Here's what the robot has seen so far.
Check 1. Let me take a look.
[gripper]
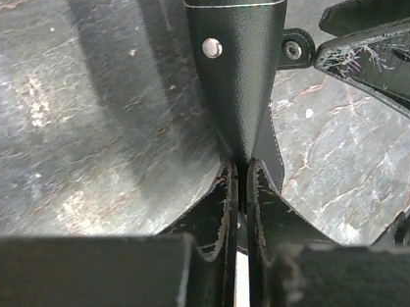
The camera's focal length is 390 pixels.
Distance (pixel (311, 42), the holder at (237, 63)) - 0.070 meters
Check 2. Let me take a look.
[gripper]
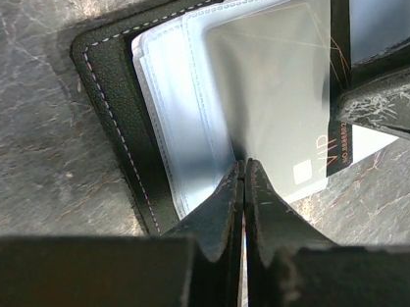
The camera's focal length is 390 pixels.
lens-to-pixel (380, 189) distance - 0.238 meters
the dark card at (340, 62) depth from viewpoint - 0.145 meters
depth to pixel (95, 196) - 0.129 meters
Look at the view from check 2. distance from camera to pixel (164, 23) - 0.109 meters
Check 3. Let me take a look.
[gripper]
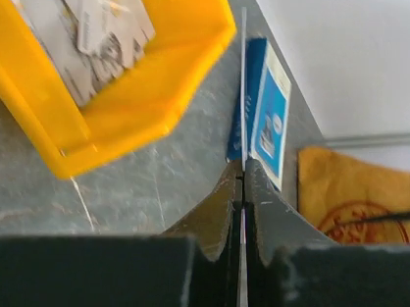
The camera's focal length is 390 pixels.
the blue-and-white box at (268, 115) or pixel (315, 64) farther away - Pixel (315, 64)
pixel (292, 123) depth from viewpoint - 0.723 meters
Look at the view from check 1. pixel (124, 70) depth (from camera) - 0.171 meters
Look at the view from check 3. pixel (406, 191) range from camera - 0.643 meters
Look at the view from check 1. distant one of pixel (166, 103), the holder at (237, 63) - Pixel (166, 103)
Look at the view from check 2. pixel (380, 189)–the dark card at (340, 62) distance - 0.125 meters
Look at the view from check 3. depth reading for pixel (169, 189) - 0.365 meters
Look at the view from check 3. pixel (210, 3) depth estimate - 0.302 meters
